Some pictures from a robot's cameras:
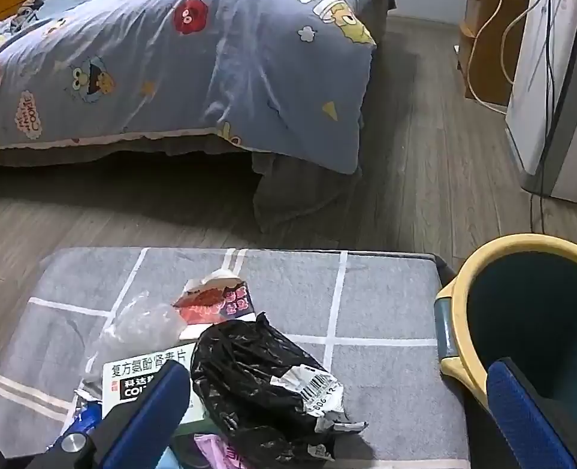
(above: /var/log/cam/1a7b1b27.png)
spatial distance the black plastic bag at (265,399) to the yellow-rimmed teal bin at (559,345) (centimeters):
43.4
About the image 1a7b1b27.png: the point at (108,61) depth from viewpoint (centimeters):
71.0
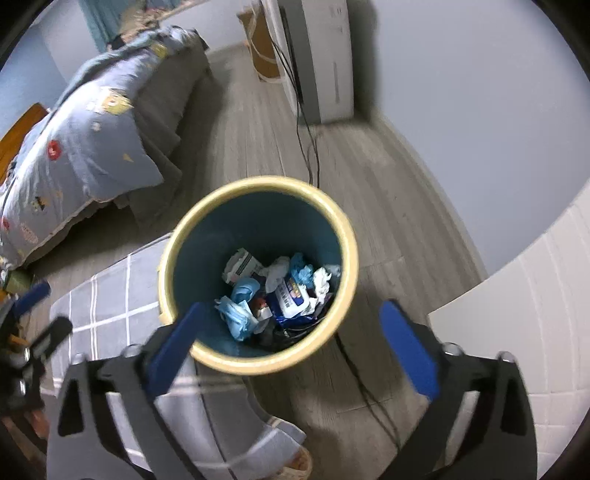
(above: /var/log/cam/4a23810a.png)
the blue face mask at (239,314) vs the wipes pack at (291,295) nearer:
blue face mask
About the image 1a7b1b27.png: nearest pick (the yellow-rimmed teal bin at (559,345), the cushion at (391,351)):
cushion
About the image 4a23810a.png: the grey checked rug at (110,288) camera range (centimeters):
32.2
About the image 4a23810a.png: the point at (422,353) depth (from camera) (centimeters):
6.6
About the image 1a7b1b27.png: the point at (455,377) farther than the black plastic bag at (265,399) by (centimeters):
4.7
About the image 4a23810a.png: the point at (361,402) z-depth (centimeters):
36.4
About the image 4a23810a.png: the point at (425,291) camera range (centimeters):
44.8
